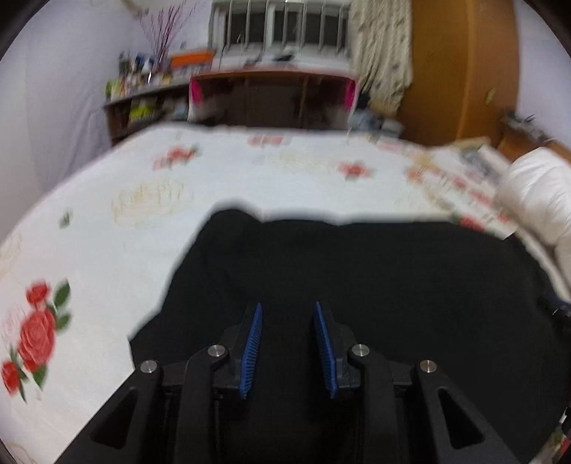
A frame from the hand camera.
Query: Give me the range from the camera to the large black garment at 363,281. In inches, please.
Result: Somewhere near 6.2 inches.
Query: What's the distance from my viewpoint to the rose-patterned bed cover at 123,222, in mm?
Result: Roughly 326 millimeters from the viewpoint.
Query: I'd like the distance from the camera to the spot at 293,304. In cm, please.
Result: About 14.3 centimeters from the camera.
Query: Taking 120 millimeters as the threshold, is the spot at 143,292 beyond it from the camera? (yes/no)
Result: yes
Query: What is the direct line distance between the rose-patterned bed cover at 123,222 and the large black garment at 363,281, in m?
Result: 0.385 meters or so.
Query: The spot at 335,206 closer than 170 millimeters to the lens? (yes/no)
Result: no
